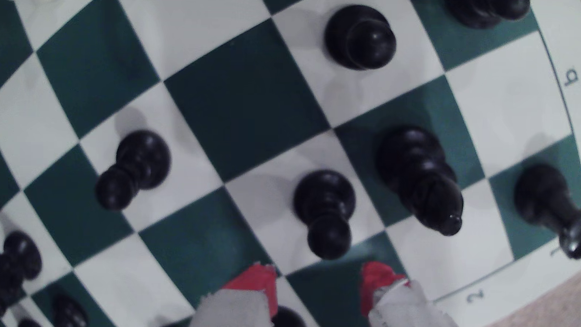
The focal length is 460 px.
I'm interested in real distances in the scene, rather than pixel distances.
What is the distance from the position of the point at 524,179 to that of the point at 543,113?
0.89 inches

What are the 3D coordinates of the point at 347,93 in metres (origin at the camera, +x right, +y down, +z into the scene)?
(0.016, -0.020, 0.124)

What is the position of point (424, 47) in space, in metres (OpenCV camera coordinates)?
(0.037, -0.033, 0.119)

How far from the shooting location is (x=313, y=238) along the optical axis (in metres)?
0.111

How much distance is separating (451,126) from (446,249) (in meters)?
0.042

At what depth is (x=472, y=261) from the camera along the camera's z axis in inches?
5.60

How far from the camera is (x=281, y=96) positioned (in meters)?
0.126

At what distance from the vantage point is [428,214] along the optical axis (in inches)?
3.76

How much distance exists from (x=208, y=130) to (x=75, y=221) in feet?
0.201

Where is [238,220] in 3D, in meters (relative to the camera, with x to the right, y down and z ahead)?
(-0.016, 0.018, 0.139)

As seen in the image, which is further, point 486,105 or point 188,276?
point 188,276

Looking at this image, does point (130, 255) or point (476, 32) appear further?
point (130, 255)

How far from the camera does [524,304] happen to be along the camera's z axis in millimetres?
148

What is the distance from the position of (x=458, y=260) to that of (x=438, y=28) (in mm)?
77

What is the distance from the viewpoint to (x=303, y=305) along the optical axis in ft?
0.492

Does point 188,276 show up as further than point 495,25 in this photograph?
Yes

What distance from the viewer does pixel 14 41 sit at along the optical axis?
0.120 m

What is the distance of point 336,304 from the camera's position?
0.149 m

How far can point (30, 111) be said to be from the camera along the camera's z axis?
128mm

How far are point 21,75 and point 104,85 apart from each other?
3.7 cm
